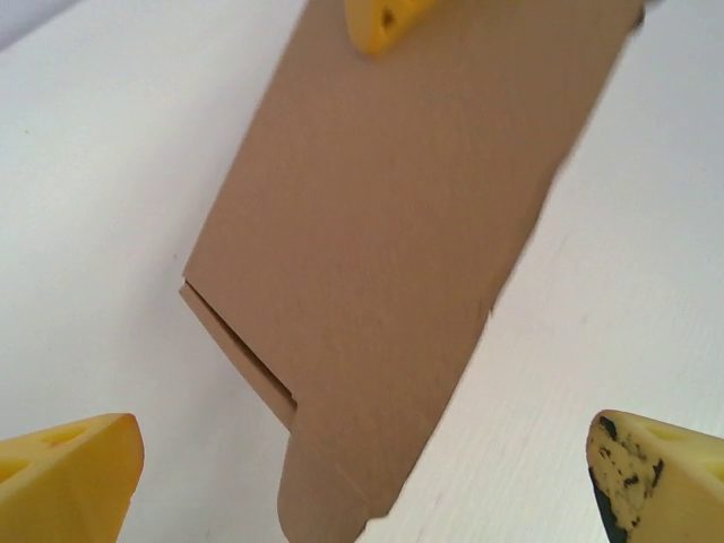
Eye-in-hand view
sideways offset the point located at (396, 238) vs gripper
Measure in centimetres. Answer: 0.8 cm right
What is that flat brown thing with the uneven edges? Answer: It looks like a piece of cardboard.
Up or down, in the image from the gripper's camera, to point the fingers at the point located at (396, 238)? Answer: up
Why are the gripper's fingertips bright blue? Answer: They're yellow, not blue.
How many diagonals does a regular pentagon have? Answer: Five diagonals.
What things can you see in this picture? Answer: A piece of brown cardboard on a white surface, two yellow gripper fingers, and part of a yellow-orange object at the top.
